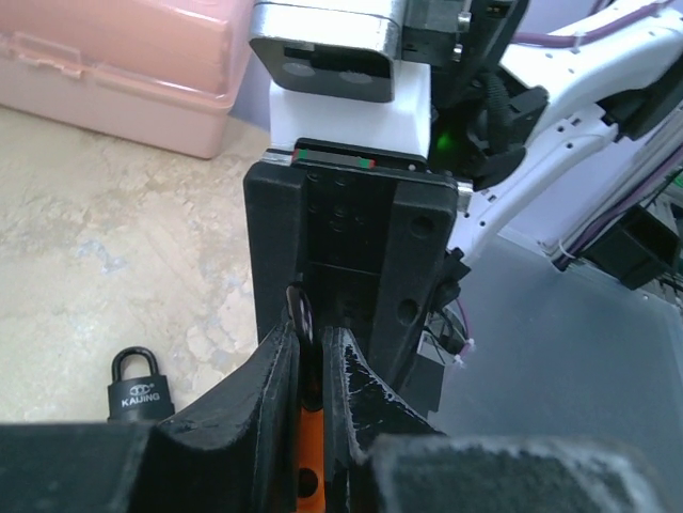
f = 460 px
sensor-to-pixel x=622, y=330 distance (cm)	74.0
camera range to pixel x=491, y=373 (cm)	59.3
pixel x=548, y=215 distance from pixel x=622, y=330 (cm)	22.1
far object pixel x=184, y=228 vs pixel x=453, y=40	pixel x=184, y=228
